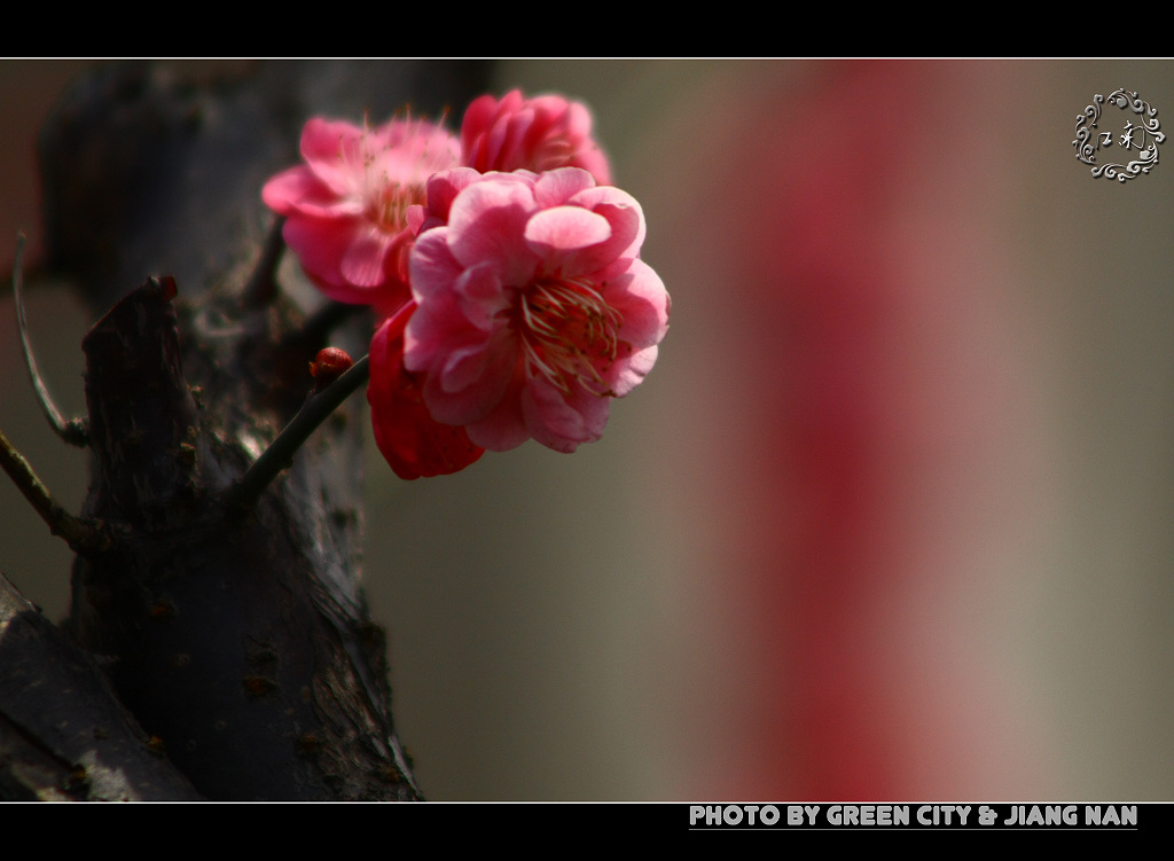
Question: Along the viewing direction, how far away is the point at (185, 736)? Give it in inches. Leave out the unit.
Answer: 4.2

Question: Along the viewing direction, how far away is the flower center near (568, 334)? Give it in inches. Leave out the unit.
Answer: 3.7

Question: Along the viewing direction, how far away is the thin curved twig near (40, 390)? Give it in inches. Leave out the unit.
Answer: 4.2

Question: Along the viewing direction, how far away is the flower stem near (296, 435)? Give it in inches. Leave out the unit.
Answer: 3.9

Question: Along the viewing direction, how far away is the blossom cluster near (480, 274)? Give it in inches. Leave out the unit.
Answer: 3.4

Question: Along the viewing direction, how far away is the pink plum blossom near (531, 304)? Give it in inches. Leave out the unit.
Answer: 3.7

